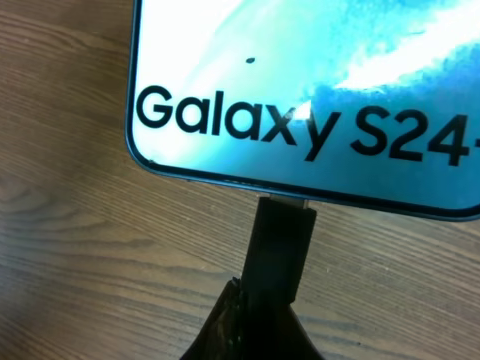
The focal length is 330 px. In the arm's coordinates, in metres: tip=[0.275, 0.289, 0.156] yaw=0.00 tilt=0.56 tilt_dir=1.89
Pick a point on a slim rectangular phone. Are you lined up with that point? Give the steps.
Slim rectangular phone: at (344, 101)
Spot straight below the gripper: (301, 244)
Error right in the picture ~ 0.023 m
Error up in the picture ~ 0.046 m
Picture right, in the arm's axes = (cos(yaw), sin(yaw)) = (cos(0.00), sin(0.00)) = (1.000, 0.000)
Picture up, in the arm's axes = (-sin(yaw), cos(yaw)) = (0.000, 1.000)
Move = error right * picture right + error up * picture up = 0.023 * (1.000, 0.000) + 0.046 * (0.000, 1.000) = (0.023, 0.046) m
Goal = tip + move = (0.275, 0.289) + (0.023, 0.046) = (0.298, 0.335) m
Distance to move = sqrt(0.023**2 + 0.046**2) = 0.051 m
Lined up (within 0.02 m)? 0.051 >= 0.02, so no
